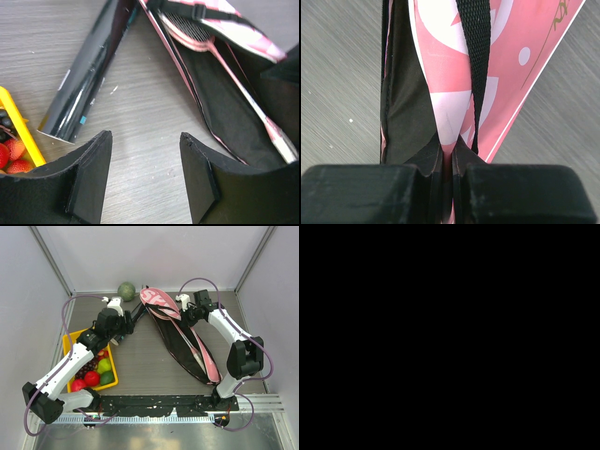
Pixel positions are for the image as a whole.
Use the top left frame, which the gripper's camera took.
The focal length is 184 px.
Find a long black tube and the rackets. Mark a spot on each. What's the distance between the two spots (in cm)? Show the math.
Long black tube: at (89, 74), depth ≈ 32.6 cm
Rackets: at (187, 30), depth ≈ 33.1 cm
Gap in the image plane ≈ 19.4 cm
Depth gap = 33.1 - 32.6 = 0.5 cm
Straight-line distance = √(gap in the image plane² + depth gap²) = √(19.4² + 0.5²) = 19.4 cm
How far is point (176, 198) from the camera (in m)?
0.389
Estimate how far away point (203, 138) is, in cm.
42.7
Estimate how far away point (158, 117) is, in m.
0.407
